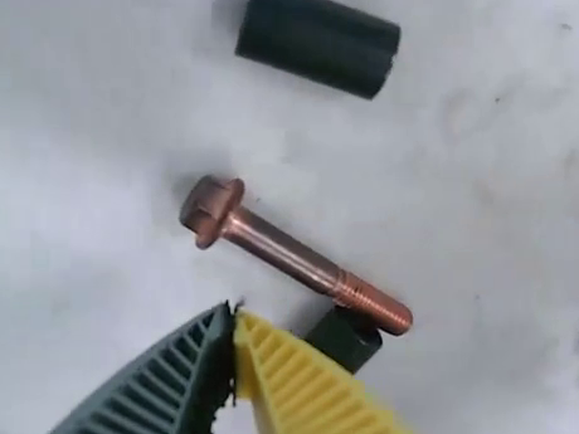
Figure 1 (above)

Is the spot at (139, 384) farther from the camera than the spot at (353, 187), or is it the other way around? The spot at (353, 187)
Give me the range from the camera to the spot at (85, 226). ~16.5 cm
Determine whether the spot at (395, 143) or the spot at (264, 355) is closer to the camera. The spot at (264, 355)
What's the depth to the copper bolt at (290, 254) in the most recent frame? ~16.1 cm
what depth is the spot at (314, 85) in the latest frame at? ~15.2 cm
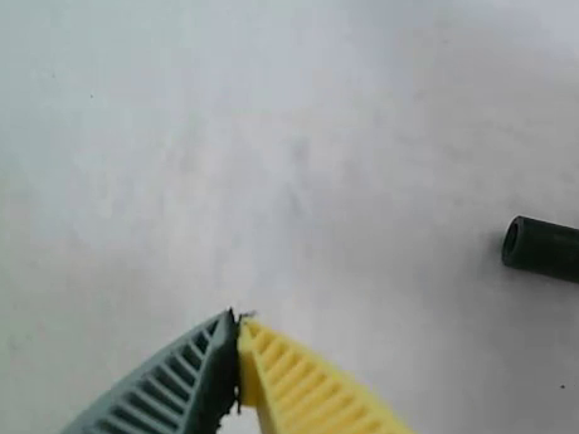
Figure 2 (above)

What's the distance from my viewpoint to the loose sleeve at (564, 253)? ~18.9 cm
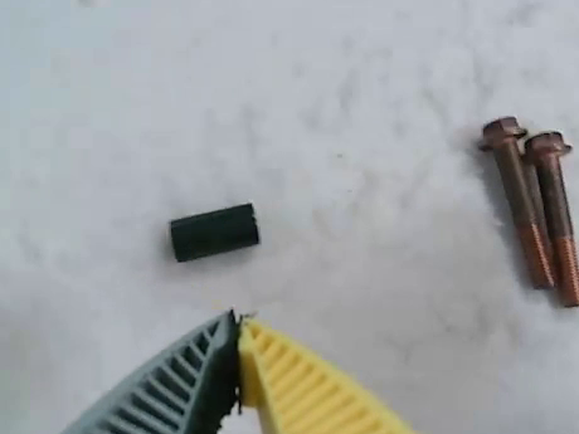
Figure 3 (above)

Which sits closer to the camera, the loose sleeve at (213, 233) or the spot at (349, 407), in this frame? The spot at (349, 407)
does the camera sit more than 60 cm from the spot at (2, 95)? No
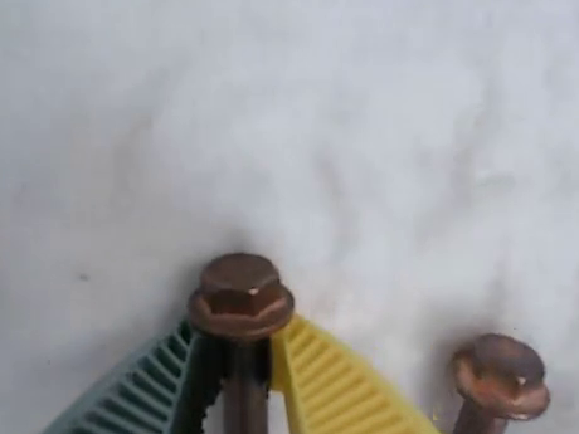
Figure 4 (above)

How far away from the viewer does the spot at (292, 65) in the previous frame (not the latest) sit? ~28.9 cm
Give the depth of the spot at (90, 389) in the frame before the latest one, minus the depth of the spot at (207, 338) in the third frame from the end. 12.2 cm
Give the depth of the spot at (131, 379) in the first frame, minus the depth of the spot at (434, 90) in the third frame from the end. -12.6 cm
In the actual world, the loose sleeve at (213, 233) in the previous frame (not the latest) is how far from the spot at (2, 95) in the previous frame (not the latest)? ~13.6 cm
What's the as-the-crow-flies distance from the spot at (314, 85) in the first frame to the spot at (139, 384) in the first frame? ~8.8 cm
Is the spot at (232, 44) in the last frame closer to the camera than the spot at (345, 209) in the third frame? Yes
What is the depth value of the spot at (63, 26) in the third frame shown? ~30.0 cm
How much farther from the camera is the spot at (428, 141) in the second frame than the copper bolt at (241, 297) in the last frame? 11.0 cm
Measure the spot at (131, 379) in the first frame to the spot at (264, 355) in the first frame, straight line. ~2.9 cm
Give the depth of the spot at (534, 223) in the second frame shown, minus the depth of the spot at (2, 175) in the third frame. -7.9 cm
